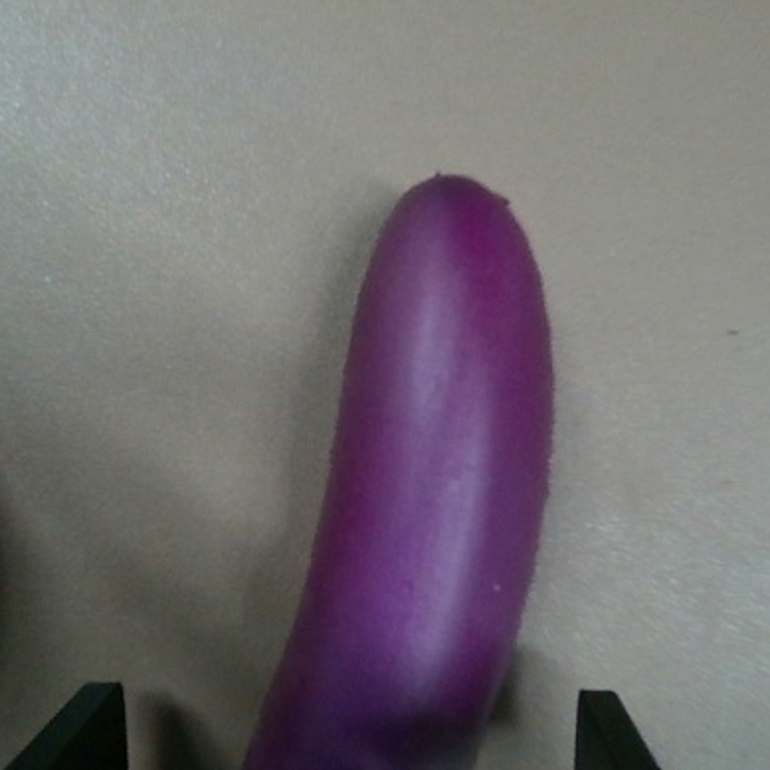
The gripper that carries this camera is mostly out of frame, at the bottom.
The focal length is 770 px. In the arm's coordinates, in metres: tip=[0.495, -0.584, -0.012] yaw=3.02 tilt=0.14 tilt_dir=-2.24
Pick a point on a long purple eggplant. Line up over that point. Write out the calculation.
Long purple eggplant: pixel (379, 703)
Where the gripper would land: (351, 734)
Offset right in the picture ≈ 0.004 m
Offset up in the picture ≈ 0.020 m
Picture right, in the arm's axes = (cos(yaw), sin(yaw)) = (cos(3.02), sin(3.02)) = (-0.993, 0.121)
Picture up, in the arm's axes = (-sin(yaw), cos(yaw)) = (-0.121, -0.993)
Move = offset right × picture right + offset up × picture up = 0.004 × (-0.993, 0.121) + 0.020 × (-0.121, -0.993) = (-0.006, -0.019) m
New position = tip + move = (0.495, -0.584) + (-0.006, -0.019) = (0.489, -0.603) m
Distance to move = √((-0.006)² + (-0.019)²) = 0.01992 m
Lined up before moving (within 0.02 m)? 0.01992 < 0.02, so yes
